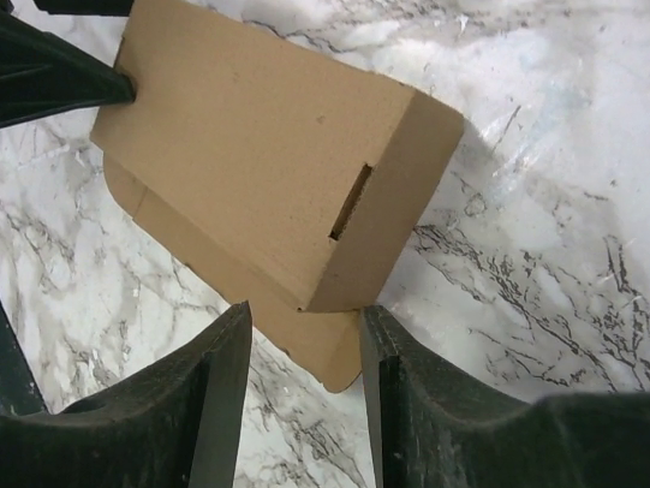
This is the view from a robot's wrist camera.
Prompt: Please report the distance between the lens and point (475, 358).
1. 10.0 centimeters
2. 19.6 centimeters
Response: 2. 19.6 centimeters

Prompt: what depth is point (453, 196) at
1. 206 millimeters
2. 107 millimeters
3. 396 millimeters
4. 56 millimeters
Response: 1. 206 millimeters

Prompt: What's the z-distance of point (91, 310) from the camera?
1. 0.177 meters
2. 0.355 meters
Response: 2. 0.355 meters

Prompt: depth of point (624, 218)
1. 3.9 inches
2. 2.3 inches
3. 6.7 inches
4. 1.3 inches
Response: 3. 6.7 inches

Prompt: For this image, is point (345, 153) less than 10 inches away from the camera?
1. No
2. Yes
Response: 2. Yes

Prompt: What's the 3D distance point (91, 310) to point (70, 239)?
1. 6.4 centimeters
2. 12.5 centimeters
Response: 1. 6.4 centimeters

